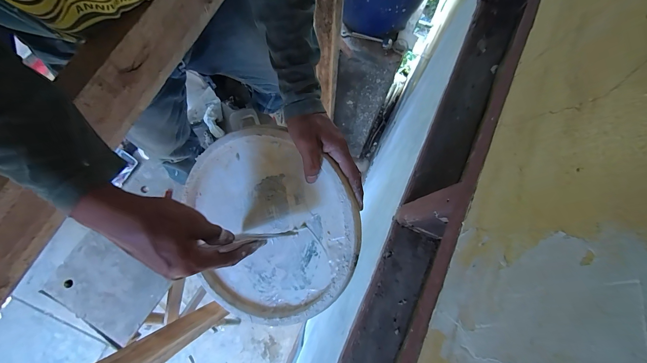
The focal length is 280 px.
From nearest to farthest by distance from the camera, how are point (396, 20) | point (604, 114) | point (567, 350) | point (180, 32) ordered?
point (567, 350) → point (604, 114) → point (180, 32) → point (396, 20)

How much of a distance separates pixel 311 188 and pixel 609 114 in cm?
30.2

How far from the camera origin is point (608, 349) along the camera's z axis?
131 millimetres

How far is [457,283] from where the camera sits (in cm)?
27.7

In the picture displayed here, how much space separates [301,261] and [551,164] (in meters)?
0.316

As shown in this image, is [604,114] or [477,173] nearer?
[604,114]

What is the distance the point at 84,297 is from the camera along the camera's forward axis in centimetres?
104.9

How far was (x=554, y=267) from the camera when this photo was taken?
7.07 inches

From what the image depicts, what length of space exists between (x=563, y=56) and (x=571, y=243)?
20.1cm

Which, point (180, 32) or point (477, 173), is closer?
point (477, 173)

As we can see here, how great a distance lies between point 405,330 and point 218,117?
1047 mm

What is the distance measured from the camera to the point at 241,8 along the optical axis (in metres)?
0.548

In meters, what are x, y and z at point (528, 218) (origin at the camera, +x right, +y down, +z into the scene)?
(0.163, 0.030, 0.221)

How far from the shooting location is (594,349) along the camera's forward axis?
5.38 inches

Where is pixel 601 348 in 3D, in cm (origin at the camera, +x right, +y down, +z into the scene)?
(13.4, 8.1, 13.4)

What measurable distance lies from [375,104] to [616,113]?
1606 millimetres

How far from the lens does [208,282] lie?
453 millimetres

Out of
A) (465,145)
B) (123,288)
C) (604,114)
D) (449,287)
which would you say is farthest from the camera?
(123,288)

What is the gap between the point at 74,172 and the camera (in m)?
0.248

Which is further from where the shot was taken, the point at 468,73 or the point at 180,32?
the point at 468,73

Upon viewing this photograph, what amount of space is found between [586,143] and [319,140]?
0.831ft

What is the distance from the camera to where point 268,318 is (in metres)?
0.412

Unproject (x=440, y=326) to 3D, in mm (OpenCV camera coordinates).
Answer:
(116, 144, 274)
